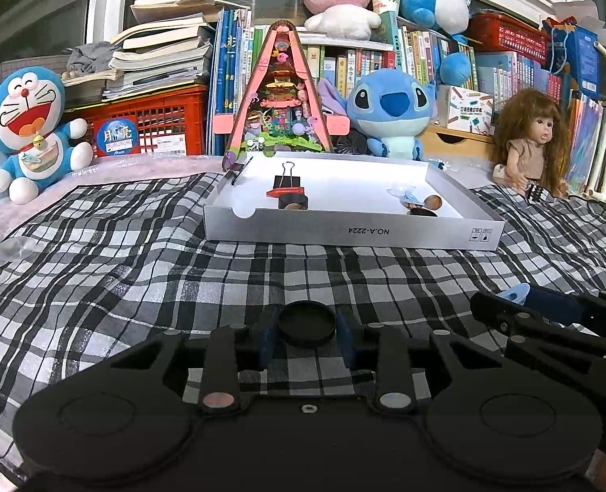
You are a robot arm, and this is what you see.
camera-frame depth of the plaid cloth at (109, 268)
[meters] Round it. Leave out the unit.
0.22
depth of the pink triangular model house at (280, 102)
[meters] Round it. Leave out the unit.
0.43
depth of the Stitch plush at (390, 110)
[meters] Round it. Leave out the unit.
0.42
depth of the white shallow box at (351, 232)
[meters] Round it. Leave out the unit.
0.26
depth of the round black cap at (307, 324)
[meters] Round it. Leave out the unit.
0.16
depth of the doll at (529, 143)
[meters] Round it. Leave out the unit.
0.46
